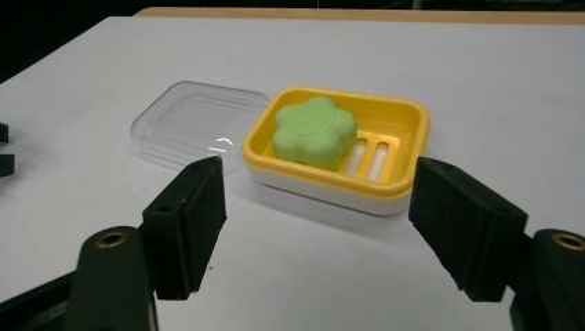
range to the surface at (458, 120) - 259 millimeters
range to the lid near (192, 124) - 318 millimeters
range to the dish near (406, 120) - 237 millimeters
range to the surface at (439, 229) - 84 millimeters
range to the surface at (312, 204) - 229 millimeters
range to the surface at (475, 68) - 301 millimeters
